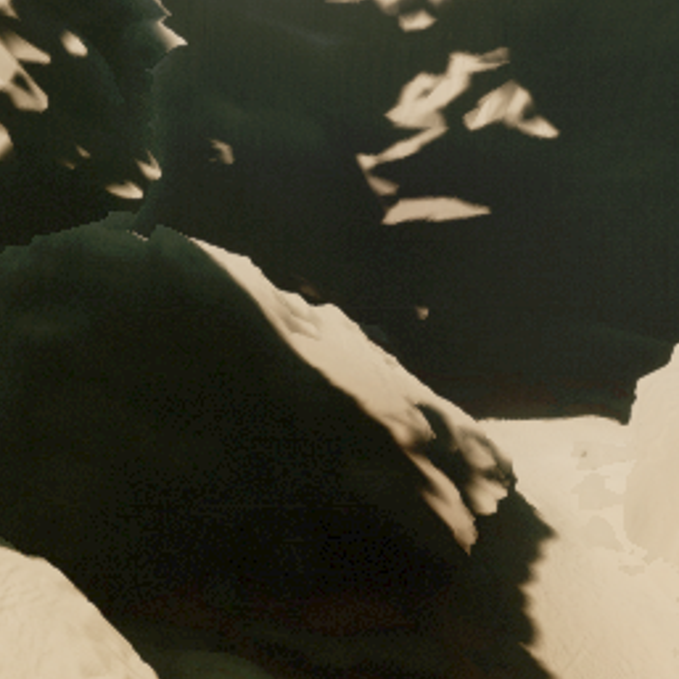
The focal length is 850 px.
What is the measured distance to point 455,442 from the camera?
108ft

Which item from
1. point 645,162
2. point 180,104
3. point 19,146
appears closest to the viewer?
point 19,146

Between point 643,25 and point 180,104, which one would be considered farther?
point 643,25

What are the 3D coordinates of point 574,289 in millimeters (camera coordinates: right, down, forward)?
(16518, -2925, 63352)

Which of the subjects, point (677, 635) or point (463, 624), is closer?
point (463, 624)

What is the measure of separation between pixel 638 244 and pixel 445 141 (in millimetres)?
16168

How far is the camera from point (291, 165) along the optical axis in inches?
2210

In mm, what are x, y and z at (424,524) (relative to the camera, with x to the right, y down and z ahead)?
(2609, 5872, 25995)

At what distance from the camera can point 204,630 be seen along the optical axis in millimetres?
24835

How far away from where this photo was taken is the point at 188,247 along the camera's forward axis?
30.0 metres

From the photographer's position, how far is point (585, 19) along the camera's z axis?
194 ft

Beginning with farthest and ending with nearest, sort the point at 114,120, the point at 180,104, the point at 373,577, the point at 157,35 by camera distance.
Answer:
the point at 180,104 → the point at 373,577 → the point at 157,35 → the point at 114,120

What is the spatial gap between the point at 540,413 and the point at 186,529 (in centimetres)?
4175

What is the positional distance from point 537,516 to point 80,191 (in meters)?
27.2

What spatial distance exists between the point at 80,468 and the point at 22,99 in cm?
1223

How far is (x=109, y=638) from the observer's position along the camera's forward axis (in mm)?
12747

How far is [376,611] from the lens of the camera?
26.4m

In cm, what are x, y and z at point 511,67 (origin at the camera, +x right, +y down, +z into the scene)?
(1070, -1654, 5961)

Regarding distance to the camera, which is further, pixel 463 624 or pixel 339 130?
pixel 339 130

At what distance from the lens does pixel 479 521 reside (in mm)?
32012

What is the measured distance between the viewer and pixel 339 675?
24.2 metres

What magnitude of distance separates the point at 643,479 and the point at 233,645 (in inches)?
817

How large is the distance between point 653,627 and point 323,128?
129 feet
